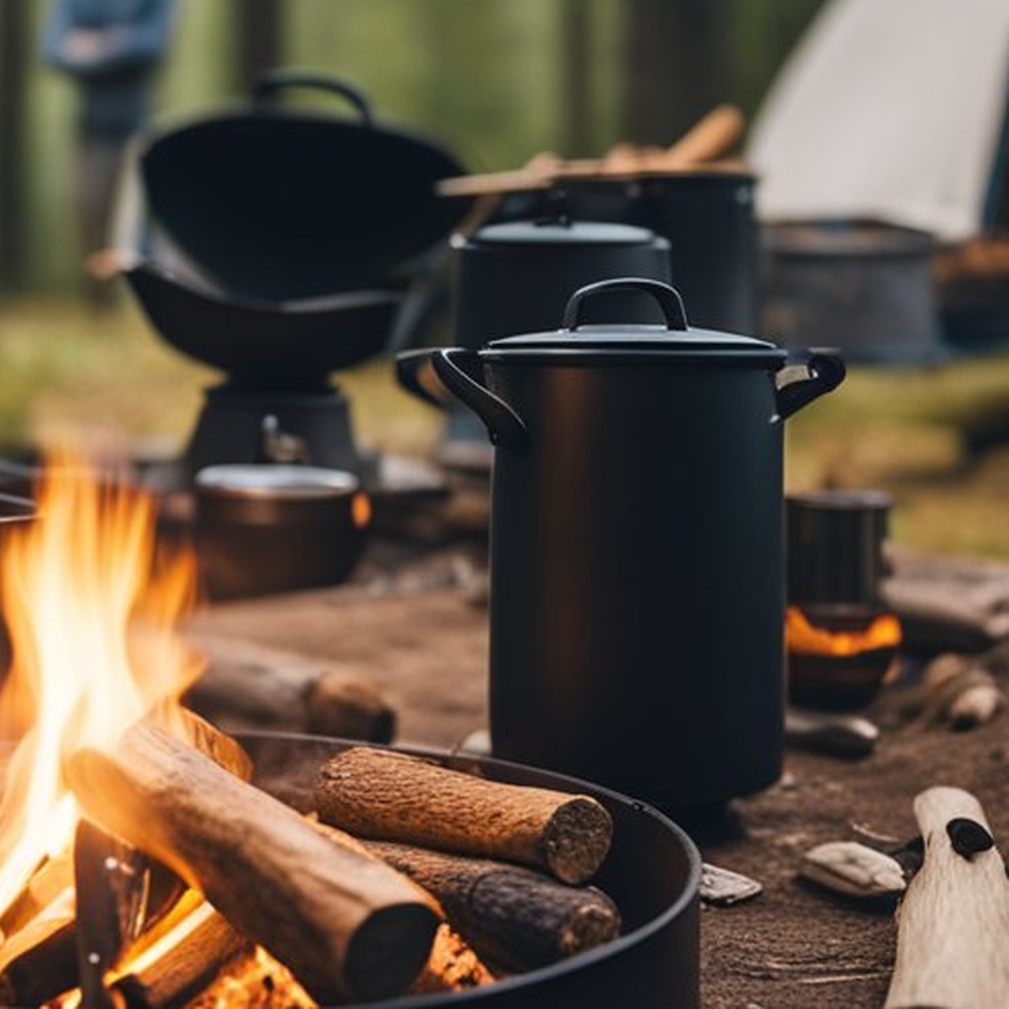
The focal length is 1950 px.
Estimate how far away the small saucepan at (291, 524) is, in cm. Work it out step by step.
Edge pixels: (191, 530), (368, 530)
Actual size ≈ 31.5 cm
Size in the image = 368 - 191 = 177 px
Distance = focal length · actual size / size in the image = 1950 · 31.5 / 177 = 347.0 cm
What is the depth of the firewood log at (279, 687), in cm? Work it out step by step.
Edge pixels: (191, 685), (397, 713)
Actual size ≈ 36.2 cm
Size in the image = √((397 - 191)² + (713 - 685)²) = 208 px
Distance = focal length · actual size / size in the image = 1950 · 36.2 / 208 = 339.4 cm
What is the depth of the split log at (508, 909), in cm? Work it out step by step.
Edge pixels: (369, 852), (612, 901)
Actual size ≈ 27.1 cm
Size in the image = √((612 - 369)² + (901 - 852)²) = 248 px
Distance = focal length · actual size / size in the image = 1950 · 27.1 / 248 = 213.1 cm
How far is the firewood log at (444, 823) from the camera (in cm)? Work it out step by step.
Edge pixels: (315, 781), (610, 848)
Actual size ≈ 35.8 cm
Size in the image = √((610 - 315)² + (848 - 781)²) = 303 px
Distance = focal length · actual size / size in the image = 1950 · 35.8 / 303 = 230.4 cm
